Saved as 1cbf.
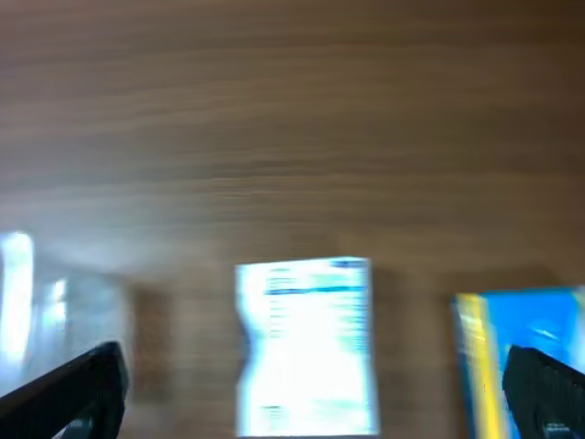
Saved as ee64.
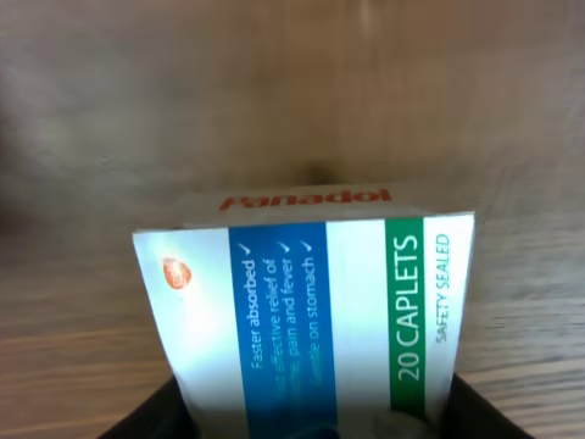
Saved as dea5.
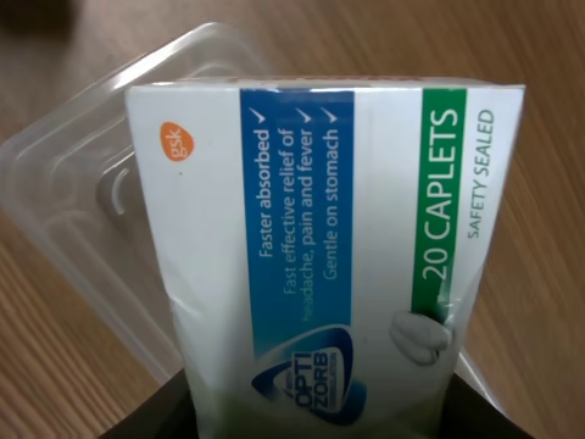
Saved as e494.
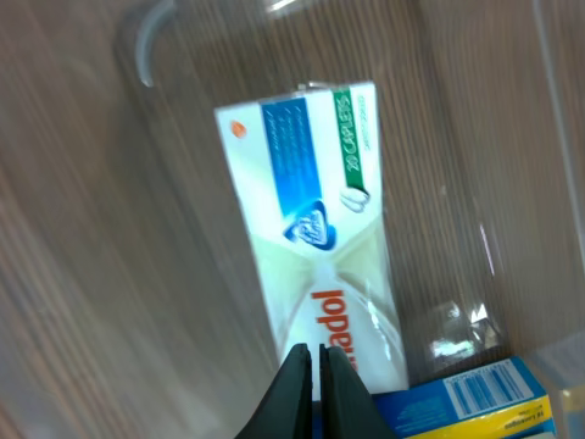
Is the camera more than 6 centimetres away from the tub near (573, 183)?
yep
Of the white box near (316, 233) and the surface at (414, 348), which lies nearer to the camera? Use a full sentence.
Checking the white box near (316, 233) against the surface at (414, 348), the one with less depth is the white box near (316, 233).
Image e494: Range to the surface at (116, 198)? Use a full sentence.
The z-distance from the camera to the surface at (116, 198) is 17 centimetres.
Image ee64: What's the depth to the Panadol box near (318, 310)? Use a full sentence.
The estimated depth of the Panadol box near (318, 310) from the camera is 6 centimetres.
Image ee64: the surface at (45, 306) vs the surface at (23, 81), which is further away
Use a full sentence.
Measured from the camera, the farther of the surface at (45, 306) and the surface at (23, 81) is the surface at (45, 306).
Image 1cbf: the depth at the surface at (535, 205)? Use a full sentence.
The picture puts the surface at (535, 205) at a depth of 28 centimetres.
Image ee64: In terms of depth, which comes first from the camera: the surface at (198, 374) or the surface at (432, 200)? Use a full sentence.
Of the surface at (198, 374) and the surface at (432, 200), the camera is closer to the surface at (198, 374).
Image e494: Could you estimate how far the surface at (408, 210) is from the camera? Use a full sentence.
Looking through the camera, the surface at (408, 210) is about 16 centimetres away.
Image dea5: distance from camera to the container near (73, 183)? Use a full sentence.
The container near (73, 183) has a depth from the camera of 27 centimetres.
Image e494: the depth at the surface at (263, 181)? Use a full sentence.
Measured from the camera, the surface at (263, 181) is 13 centimetres away.
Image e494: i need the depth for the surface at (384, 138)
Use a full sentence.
The picture puts the surface at (384, 138) at a depth of 16 centimetres.
